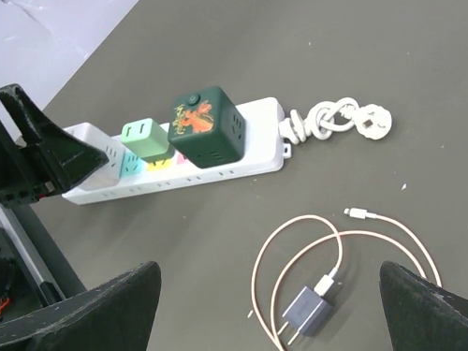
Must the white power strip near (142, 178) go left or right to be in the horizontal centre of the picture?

right

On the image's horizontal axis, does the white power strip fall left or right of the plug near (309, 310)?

left

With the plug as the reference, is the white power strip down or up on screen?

up

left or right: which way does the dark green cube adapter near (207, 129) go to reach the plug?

right

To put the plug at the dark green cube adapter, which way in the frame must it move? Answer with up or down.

up

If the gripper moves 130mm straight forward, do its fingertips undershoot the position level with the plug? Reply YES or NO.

NO

